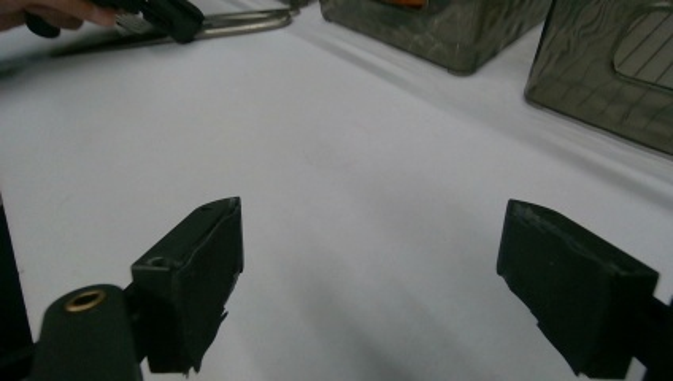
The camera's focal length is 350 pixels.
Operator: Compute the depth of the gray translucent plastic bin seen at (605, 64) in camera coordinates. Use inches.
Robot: About 6.1 inches.
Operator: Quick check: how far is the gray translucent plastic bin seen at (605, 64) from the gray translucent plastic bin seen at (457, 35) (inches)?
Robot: About 3.0 inches.
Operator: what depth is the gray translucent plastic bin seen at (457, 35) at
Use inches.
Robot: About 7.9 inches.
